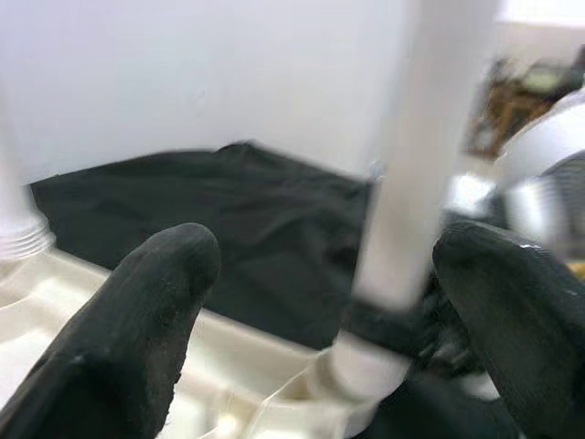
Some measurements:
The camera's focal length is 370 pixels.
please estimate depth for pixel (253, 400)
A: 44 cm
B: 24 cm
B: 24 cm

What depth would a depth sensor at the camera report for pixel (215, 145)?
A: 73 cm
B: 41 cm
A: 73 cm

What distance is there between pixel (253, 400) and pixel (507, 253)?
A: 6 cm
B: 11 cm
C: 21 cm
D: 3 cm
C: 21 cm

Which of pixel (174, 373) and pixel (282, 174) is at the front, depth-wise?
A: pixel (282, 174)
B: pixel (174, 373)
B: pixel (174, 373)

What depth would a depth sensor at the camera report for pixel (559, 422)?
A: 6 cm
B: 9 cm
A: 6 cm

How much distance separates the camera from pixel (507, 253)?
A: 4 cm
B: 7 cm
B: 7 cm

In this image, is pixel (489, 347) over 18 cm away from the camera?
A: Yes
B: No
B: No

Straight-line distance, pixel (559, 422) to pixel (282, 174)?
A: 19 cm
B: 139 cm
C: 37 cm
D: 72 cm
D: 72 cm

